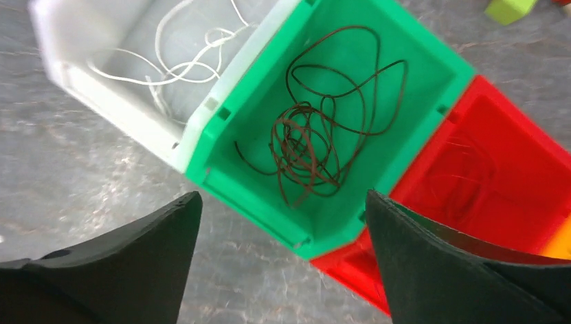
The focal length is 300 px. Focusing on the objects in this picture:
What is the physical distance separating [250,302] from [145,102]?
198 millimetres

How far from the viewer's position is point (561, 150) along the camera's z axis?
208 millimetres

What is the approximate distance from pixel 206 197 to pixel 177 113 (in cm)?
7.7

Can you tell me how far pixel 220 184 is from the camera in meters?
0.220

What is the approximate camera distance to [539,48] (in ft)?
0.939

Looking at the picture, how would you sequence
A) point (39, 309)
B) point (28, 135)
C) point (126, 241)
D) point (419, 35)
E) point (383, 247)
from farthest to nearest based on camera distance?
point (28, 135) → point (419, 35) → point (383, 247) → point (126, 241) → point (39, 309)

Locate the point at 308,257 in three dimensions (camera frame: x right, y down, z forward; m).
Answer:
(0.019, 0.076, 0.236)

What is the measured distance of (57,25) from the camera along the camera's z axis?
0.181 metres

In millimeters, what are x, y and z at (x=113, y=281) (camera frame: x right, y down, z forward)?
(-44, 30, 74)

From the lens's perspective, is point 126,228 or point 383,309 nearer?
point 126,228

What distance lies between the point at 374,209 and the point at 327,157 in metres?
0.129

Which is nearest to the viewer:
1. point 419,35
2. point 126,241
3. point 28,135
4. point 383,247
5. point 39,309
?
point 39,309

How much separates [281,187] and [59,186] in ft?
0.624

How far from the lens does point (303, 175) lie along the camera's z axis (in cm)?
25.7

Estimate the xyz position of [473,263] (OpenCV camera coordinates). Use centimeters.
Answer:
(4.2, 2.2, 6.5)

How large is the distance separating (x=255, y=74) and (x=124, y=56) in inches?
5.38

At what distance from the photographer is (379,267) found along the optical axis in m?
0.130

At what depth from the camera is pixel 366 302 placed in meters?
0.283

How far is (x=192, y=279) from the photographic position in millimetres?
266

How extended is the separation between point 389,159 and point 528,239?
124mm

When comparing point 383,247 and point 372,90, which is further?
point 372,90

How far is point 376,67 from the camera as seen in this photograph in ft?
0.818

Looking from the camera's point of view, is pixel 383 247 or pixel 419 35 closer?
pixel 383 247
